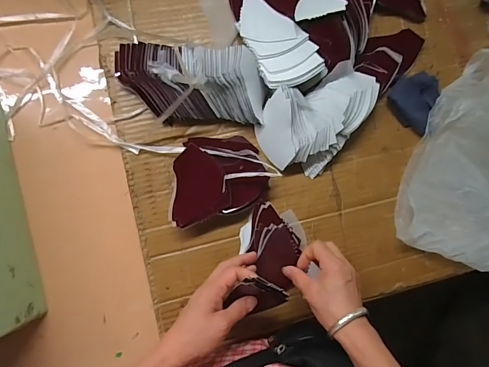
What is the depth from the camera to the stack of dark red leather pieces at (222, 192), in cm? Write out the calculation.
Edge pixels: (174, 174), (271, 174)
Actual span across the line of sight ≈ 13.3 cm
Span in the image = 271 − 174 = 97 px
Focal length ≈ 350 px
Distance = focal length × actual span / span in the image = 350 × 13.3 / 97 = 48.0 cm
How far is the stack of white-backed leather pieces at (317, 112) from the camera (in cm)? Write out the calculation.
Edge pixels: (351, 64), (271, 162)
Actual span across the line of sight ≈ 18.2 cm
Span in the image = √((351 − 271)² + (162 − 64)²) = 127 px
Distance = focal length × actual span / span in the image = 350 × 18.2 / 127 = 50.2 cm
